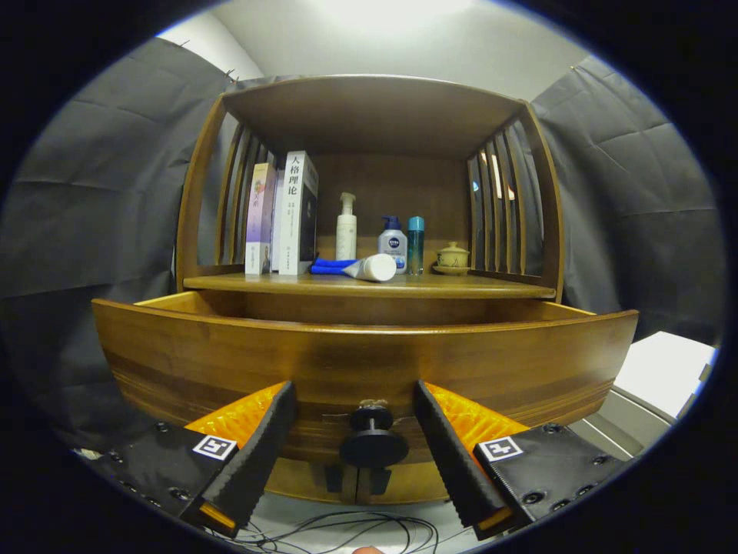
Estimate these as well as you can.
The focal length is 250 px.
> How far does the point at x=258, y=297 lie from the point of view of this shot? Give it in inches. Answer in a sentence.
The estimated depth of the point at x=258, y=297 from the camera is 14.9 in.
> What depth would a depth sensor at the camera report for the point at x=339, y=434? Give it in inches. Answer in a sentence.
In camera coordinates, the point at x=339, y=434 has a depth of 5.8 in.
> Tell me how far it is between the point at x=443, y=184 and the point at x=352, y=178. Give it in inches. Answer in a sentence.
The point at x=443, y=184 and the point at x=352, y=178 sit about 9.5 in from each other.
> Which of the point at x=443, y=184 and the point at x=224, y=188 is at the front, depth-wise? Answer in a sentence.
The point at x=443, y=184 and the point at x=224, y=188 differ in depth, and the closer of them is the point at x=224, y=188.
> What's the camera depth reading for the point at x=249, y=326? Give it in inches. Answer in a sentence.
The scene depth at the point at x=249, y=326 is 5.5 in.
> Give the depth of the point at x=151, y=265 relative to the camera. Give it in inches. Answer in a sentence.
The camera is separated from the point at x=151, y=265 by 23.4 in.
